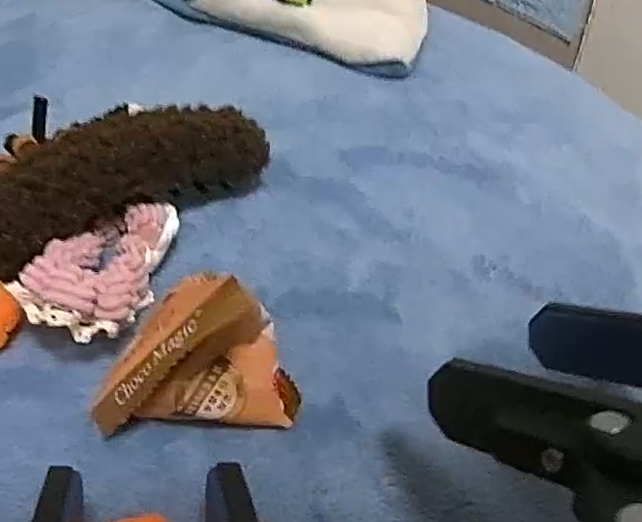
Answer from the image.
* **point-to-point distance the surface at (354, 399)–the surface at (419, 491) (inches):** 1.4
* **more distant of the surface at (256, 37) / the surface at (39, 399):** surface at (256, 37)
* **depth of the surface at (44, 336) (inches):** 6.7
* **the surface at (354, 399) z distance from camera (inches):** 6.9
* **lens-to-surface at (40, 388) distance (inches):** 6.2
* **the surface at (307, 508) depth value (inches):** 5.8
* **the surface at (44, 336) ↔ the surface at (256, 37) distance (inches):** 10.2
